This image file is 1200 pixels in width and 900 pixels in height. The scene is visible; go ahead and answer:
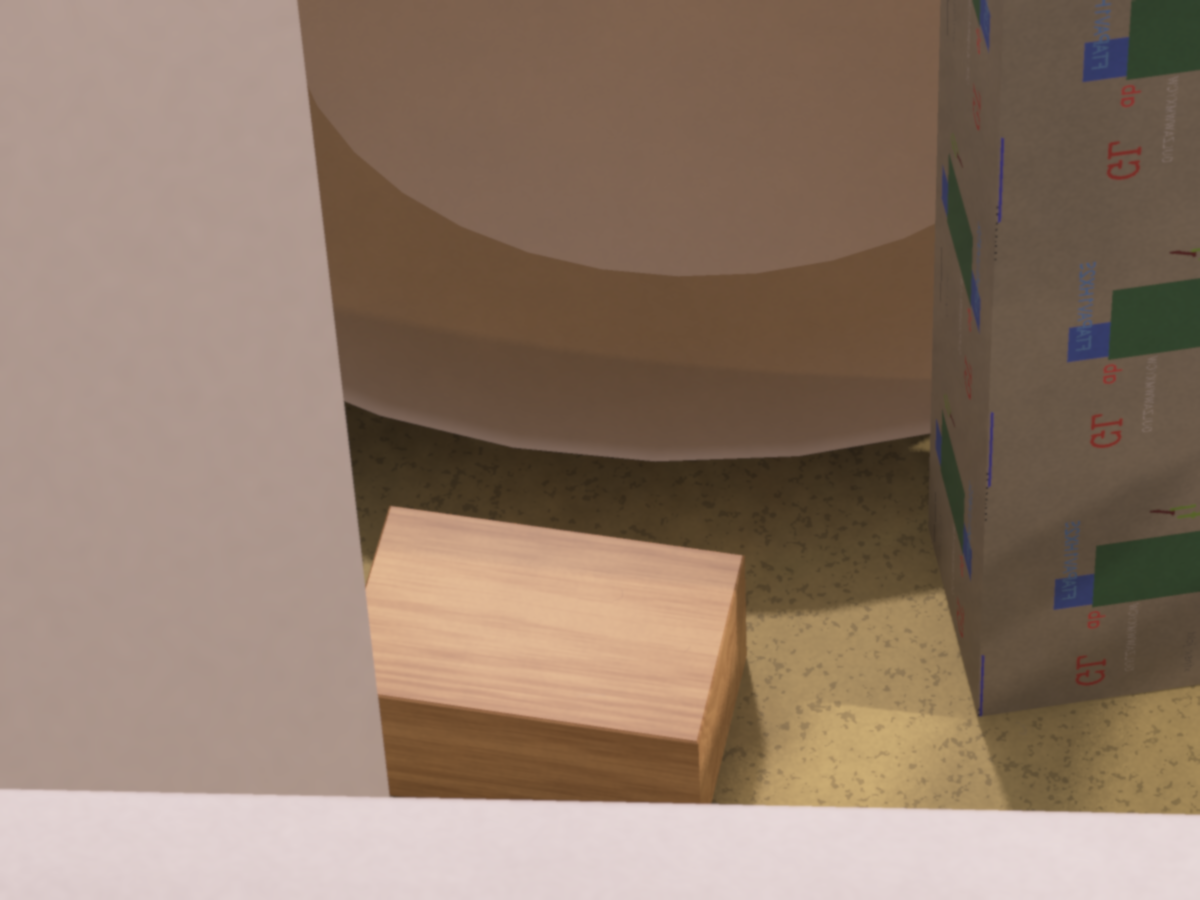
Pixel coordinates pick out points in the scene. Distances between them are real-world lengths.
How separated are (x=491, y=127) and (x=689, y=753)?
0.492 feet

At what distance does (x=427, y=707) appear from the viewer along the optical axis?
72.1 centimetres

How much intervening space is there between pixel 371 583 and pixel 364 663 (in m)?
0.140

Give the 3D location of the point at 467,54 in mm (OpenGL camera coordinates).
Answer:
(-23, 67, -836)

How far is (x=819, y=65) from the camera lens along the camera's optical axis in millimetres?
832

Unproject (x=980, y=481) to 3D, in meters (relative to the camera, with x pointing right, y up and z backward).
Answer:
(0.055, -0.005, -0.708)

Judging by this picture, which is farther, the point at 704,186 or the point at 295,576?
the point at 704,186

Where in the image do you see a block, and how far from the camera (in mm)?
[552,662], 725 mm

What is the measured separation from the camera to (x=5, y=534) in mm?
519

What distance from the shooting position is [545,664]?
724mm

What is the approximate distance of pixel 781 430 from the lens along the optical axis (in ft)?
2.490

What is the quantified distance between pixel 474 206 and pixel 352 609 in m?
0.235

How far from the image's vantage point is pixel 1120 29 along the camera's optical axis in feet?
2.090

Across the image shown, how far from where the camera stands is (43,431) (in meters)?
0.515

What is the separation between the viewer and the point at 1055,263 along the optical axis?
2.197 ft

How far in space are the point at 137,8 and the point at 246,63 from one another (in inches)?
0.89

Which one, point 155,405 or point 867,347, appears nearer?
point 155,405

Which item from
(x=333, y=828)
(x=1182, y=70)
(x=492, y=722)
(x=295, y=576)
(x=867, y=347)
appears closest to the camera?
(x=333, y=828)
